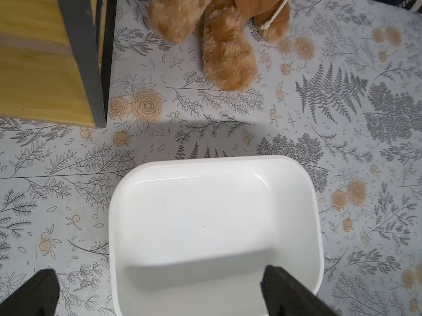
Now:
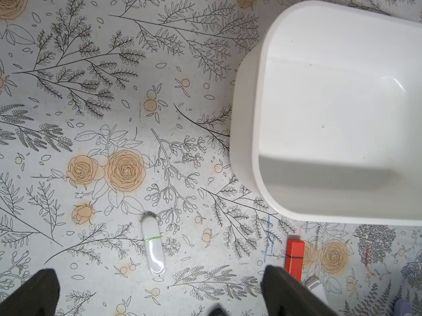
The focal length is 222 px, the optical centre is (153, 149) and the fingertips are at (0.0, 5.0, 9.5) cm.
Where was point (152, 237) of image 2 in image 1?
out of view
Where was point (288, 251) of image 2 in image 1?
out of view
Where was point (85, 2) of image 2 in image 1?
out of view
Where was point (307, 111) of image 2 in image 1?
[186, 217]
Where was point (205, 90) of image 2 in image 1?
[94, 220]
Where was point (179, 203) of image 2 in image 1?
out of view
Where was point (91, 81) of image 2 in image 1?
out of view
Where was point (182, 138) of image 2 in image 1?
[78, 267]
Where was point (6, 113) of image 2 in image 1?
out of view
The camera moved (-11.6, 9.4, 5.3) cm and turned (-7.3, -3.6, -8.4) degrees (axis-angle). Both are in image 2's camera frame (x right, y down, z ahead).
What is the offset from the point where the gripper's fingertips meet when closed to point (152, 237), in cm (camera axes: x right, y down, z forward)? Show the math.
Same point in image 1: out of view, so can't triangulate
Depth by eye ≈ 21.8 cm
Right of the camera ≈ 0.0 cm
Down from the camera ≈ 8.2 cm
Offset = (right, down, depth) - fingertips = (0.0, 8.2, 21.8) - (0.0, 5.0, 9.5) = (0.0, 3.2, 12.3) cm
Is that point where the fingertips would close? no
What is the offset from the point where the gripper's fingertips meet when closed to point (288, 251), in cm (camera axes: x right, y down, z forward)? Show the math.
Same point in image 1: out of view, so can't triangulate
Depth by eye ≈ 24.8 cm
Right of the camera ≈ 15.1 cm
Down from the camera ≈ 10.7 cm
Offset = (right, down, depth) - fingertips = (15.1, 10.7, 24.8) - (0.0, 5.0, 9.5) = (15.1, 5.7, 15.3) cm
Is that point where the fingertips would close? no
